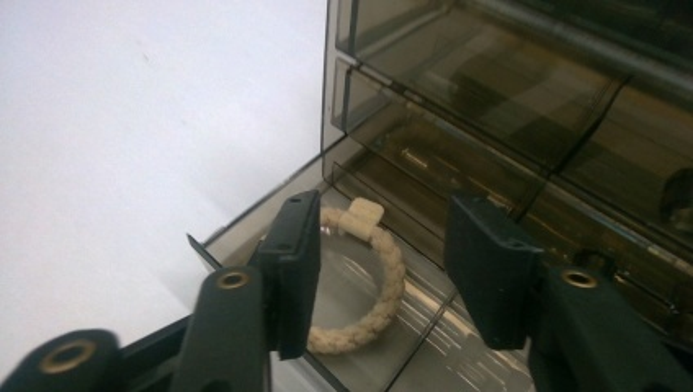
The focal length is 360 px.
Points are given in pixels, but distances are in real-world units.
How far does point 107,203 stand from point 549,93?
17.2 centimetres

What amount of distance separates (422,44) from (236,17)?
210 millimetres

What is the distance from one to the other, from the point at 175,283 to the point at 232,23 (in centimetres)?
19.6

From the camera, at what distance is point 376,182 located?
170 millimetres

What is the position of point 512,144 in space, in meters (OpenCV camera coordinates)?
(0.045, -0.014, 0.097)

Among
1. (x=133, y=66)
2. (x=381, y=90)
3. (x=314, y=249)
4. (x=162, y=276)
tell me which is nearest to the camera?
(x=314, y=249)

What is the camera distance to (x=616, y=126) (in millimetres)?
78

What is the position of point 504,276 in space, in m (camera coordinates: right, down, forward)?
(0.031, 0.016, 0.069)

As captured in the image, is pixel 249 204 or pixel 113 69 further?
pixel 113 69

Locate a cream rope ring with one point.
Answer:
(384, 307)

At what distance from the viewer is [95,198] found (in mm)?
156

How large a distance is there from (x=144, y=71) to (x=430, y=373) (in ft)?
0.732

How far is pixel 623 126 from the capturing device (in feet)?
0.251

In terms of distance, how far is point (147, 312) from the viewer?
12.9cm

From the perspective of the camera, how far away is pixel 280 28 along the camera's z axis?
10.02 inches

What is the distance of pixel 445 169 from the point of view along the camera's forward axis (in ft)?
0.392

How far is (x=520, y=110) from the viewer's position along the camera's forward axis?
3.54 inches

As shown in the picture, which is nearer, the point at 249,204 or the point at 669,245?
the point at 669,245
